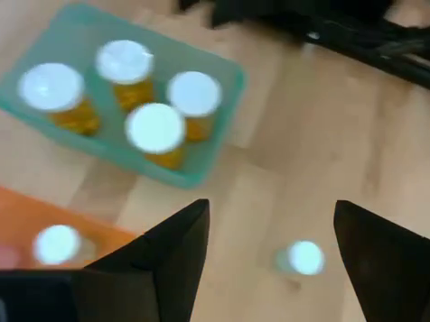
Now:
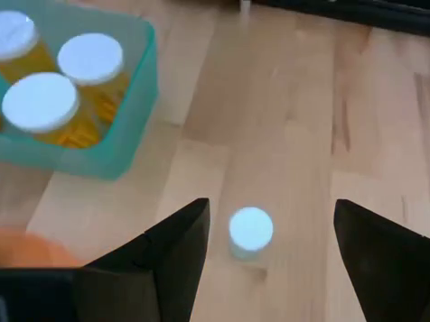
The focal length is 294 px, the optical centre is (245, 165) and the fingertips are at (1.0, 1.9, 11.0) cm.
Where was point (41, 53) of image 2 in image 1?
[149, 82]
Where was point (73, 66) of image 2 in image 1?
[182, 101]
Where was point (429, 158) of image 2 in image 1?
out of view
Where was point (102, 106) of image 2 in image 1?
[191, 130]
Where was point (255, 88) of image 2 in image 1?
[308, 126]
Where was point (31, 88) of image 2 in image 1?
[152, 118]
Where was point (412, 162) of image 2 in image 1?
[424, 212]
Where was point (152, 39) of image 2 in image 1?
[241, 83]
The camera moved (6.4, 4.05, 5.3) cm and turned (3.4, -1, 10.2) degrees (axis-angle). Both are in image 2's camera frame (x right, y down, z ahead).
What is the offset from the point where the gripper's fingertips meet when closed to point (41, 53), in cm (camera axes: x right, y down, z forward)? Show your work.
In image 1: (149, 82)
Lens distortion: small
Without the rotation = (149, 82) rotated by (-3.4, 1, -10.2) degrees = (144, 118)
Parallax in x = 144 - 41 = 103 px
Pixels from centre = 144 - 245 = -101 px
Depth = (focal length × move right - pixels from centre × move ahead) / parallax = (294 × 6.4 - (-101) × 5.3) / 103 = (1881.6 - (-535.3)) / 103 = 2416.9 / 103 = 23.5 cm
Right of the camera ≈ -16.6 cm
Down from the camera ≈ -9.1 cm
Offset = (right, down, depth) - fingertips = (-16.6, -9.1, 23.5) - (1.0, 1.9, 11.0) = (-17.6, -11.0, 12.5) cm
Between the fingers? no
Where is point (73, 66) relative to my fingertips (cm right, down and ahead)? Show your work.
In image 1: (182, 101)
Lens distortion: small
Without the rotation = (182, 101) rotated by (-3.4, 1, -10.2) degrees = (179, 131)
Parallax in x = 179 - 73 = 106 px
Pixels from centre = 179 - 245 = -66 px
Depth = (focal length × move right - pixels from centre × move ahead) / parallax = (294 × 6.4 - (-66) × 5.3) / 106 = (1881.6 - (-349.8)) / 106 = 2231.4 / 106 = 21.1 cm
Right of the camera ≈ -12.5 cm
Down from the camera ≈ -7.2 cm
Offset = (right, down, depth) - fingertips = (-12.5, -7.2, 21.1) - (1.0, 1.9, 11.0) = (-13.5, -9.1, 10.1) cm
Between the fingers? no
